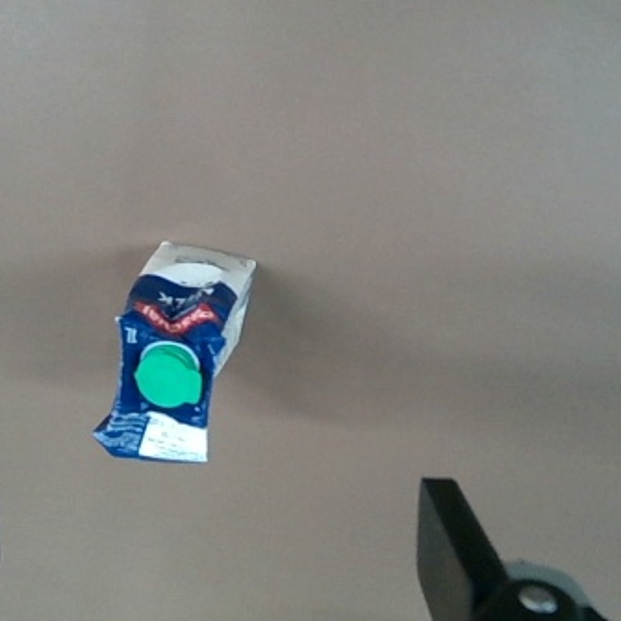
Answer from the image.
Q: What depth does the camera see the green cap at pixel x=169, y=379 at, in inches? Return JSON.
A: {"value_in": 14.7}
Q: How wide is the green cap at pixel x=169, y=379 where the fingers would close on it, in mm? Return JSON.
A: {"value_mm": 35}
